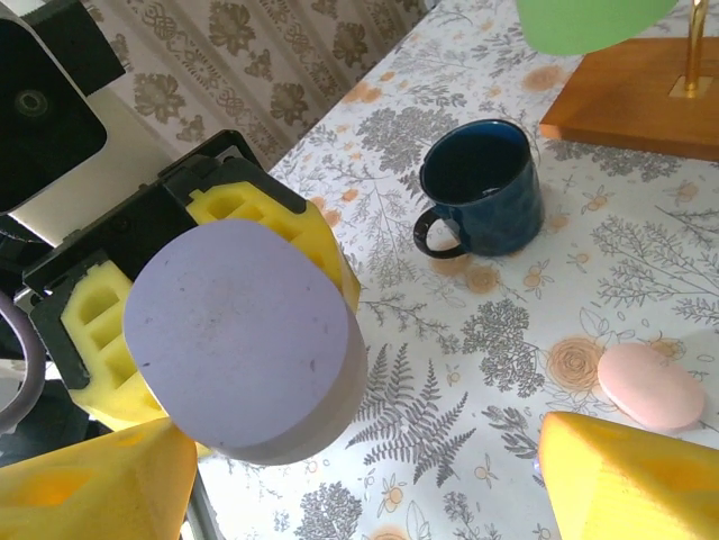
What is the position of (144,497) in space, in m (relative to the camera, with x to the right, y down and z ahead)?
(-0.037, 0.038, 0.073)

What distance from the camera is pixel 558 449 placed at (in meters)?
0.09

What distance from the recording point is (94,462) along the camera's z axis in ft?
0.23

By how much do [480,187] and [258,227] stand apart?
348mm

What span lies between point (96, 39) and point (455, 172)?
315mm

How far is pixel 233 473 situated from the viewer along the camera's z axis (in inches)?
16.12

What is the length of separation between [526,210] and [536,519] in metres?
0.22

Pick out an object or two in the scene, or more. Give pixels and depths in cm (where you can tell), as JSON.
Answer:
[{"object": "closed lilac charging case", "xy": [243, 336], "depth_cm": 8.7}, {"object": "pink pebble-shaped case", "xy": [648, 386], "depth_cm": 26.4}, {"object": "blue mug", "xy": [482, 186]}]

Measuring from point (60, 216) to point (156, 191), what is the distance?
1.23 inches

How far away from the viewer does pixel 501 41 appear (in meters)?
0.55

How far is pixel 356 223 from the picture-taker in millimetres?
507

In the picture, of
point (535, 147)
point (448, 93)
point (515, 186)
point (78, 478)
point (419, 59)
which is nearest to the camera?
point (78, 478)

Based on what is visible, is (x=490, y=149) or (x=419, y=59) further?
(x=419, y=59)

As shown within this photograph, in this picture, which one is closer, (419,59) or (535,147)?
(535,147)

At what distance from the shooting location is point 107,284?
121 millimetres

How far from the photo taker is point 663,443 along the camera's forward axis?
2.91 inches

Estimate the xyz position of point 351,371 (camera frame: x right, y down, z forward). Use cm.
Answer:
(-0.2, 2.0, 8.7)

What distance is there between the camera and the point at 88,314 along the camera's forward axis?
4.69 inches
